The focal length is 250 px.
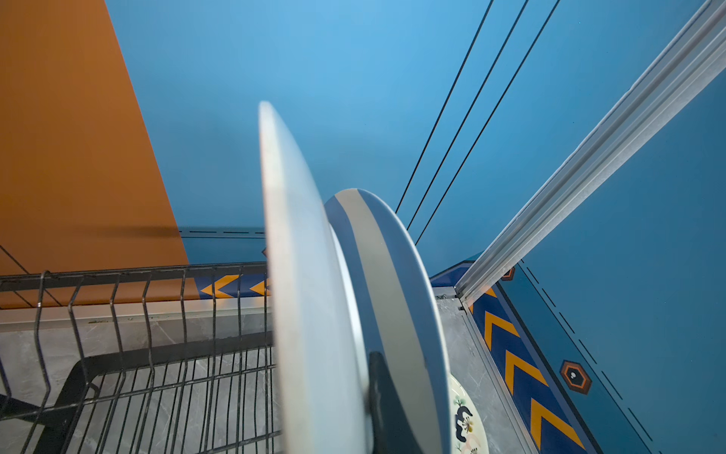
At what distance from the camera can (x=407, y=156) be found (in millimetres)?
351

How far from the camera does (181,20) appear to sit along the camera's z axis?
21.0cm

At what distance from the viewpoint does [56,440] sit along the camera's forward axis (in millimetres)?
277

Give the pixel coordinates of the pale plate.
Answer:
[306,275]

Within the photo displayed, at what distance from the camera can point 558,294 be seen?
0.448m

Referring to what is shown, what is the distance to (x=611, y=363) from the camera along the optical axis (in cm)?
37.6

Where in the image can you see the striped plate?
(388, 283)

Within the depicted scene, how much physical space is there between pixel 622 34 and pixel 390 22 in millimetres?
280

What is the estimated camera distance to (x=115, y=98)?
0.240 meters

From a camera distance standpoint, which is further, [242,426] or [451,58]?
[242,426]

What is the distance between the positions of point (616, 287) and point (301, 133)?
491 mm

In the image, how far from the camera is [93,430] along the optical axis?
0.320 meters

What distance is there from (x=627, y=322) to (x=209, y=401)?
60.5 cm

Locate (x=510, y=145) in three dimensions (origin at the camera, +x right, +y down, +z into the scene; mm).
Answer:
(228, -102, 372)

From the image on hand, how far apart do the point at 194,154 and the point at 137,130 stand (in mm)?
52

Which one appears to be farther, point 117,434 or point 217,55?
point 117,434

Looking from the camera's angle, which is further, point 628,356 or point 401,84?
point 628,356

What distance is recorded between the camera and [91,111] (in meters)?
0.243

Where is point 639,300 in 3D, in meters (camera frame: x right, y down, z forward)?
(0.393, 0.104, 0.350)
